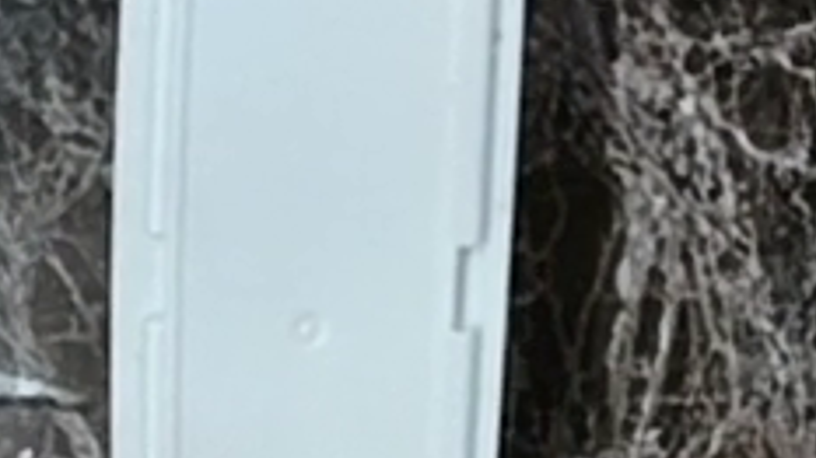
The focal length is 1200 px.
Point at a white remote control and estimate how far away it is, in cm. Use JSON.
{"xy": [320, 92], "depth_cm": 8.3}
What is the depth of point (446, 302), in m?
0.086
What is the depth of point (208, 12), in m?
0.082
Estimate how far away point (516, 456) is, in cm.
11.2
